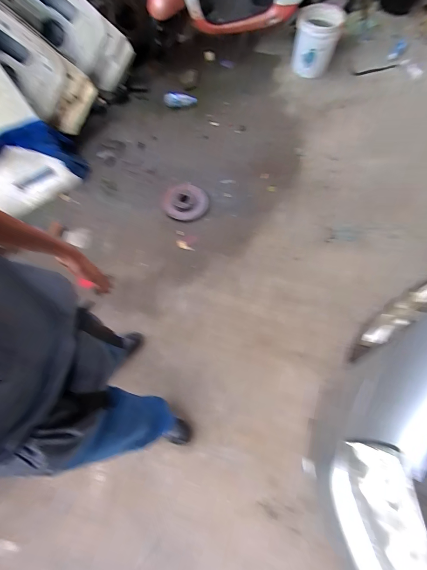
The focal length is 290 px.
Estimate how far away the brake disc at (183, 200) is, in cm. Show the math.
Edges: (162, 202), (209, 202)
Actual size ≈ 27.7 cm
Size in the image = 209 - 162 = 47 px
Depth = focal length · actual size / size in the image = 290 · 27.7 / 47 = 170.9 cm
